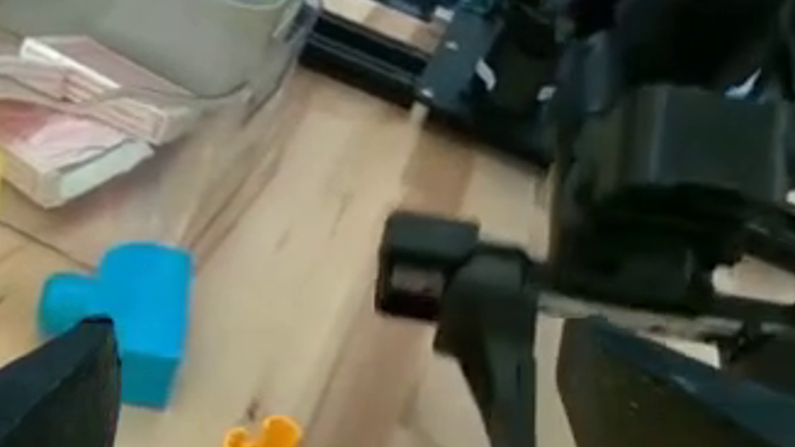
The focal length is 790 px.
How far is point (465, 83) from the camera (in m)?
0.585
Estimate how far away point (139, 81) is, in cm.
44.5
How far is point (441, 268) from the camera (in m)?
0.275
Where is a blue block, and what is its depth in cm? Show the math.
Pixel: (134, 292)
Edges: (38, 306), (185, 331)
Size in the image = √((185 − 38)² + (331 − 306)²) = 149 px
Real size ≈ 5.9 cm
Distance from the camera = focal length × real size ÷ size in the image = 790 × 5.9 ÷ 149 = 31.3 cm
